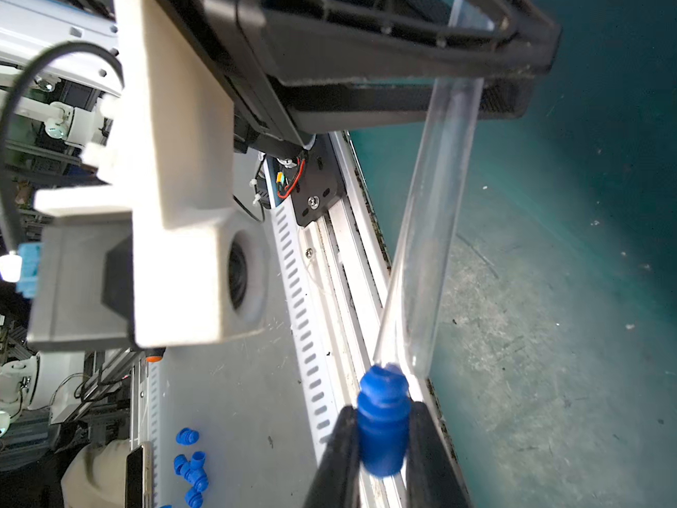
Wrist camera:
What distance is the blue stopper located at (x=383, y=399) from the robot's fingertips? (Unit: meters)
about 0.018 m
